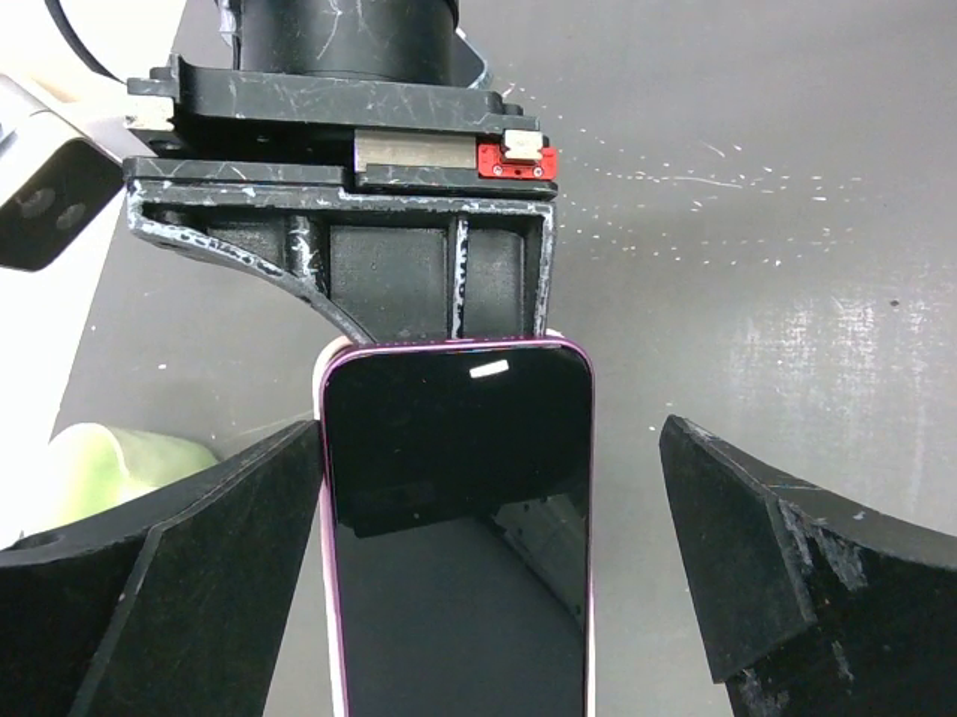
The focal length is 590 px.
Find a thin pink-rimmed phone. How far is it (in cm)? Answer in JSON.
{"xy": [456, 492], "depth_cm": 15.0}
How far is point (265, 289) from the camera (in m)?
0.453
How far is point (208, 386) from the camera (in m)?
0.450
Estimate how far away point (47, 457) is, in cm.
36.8
